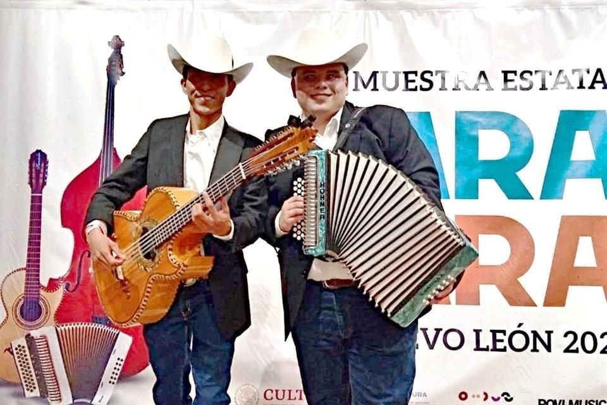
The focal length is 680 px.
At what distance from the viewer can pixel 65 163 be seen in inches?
83.7

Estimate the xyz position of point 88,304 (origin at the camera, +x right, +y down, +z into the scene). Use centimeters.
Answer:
(-66, 31, 208)

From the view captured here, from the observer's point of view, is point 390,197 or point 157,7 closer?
point 390,197

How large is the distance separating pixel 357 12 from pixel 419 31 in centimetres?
19

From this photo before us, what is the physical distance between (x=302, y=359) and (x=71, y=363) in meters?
0.72

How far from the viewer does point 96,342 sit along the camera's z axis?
2.07 meters

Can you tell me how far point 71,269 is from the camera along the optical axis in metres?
2.10

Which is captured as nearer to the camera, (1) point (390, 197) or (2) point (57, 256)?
(1) point (390, 197)

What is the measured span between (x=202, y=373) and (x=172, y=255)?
0.37 metres

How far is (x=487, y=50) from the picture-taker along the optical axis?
201 centimetres

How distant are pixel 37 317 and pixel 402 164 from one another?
1.20 metres

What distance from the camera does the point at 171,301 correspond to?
201 cm

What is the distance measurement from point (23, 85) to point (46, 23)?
0.69ft

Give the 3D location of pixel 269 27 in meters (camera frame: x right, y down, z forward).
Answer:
(-0.11, -0.54, 2.08)

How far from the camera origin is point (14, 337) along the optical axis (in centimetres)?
210

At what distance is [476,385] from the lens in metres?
1.94

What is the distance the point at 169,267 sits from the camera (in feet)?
6.46

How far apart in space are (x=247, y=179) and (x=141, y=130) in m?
0.39

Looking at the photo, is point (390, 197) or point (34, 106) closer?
point (390, 197)

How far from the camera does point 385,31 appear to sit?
2.04 metres

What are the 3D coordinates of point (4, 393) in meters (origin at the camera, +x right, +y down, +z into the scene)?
(-0.92, 0.59, 2.10)
